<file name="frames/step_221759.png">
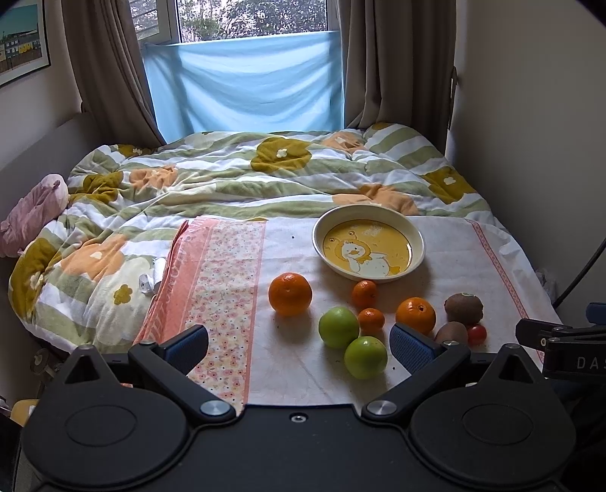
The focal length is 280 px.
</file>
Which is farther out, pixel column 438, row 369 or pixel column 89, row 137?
pixel column 89, row 137
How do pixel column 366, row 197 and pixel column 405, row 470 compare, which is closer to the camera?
pixel column 405, row 470
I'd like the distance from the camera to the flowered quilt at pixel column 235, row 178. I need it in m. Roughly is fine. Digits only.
1.08
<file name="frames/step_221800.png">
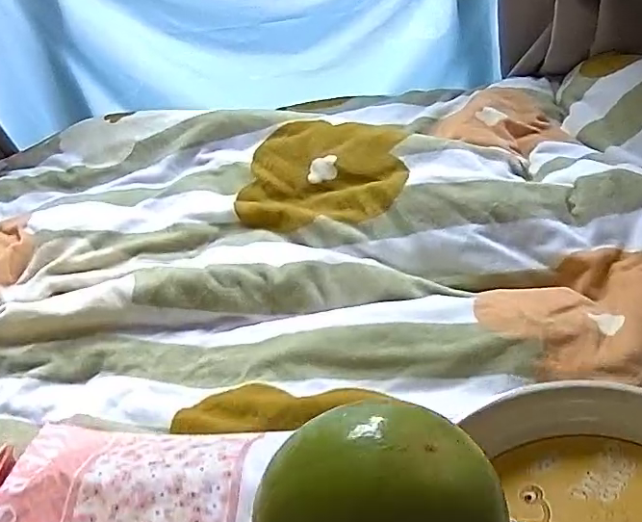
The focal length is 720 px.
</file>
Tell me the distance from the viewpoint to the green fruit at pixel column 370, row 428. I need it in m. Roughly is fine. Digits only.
0.12
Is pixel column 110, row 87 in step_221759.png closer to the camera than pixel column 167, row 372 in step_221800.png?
no
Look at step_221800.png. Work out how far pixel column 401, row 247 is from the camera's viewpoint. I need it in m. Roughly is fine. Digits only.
0.89
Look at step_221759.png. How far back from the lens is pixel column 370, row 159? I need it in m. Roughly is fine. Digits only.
1.05
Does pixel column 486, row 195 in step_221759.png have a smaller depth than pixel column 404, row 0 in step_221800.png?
yes
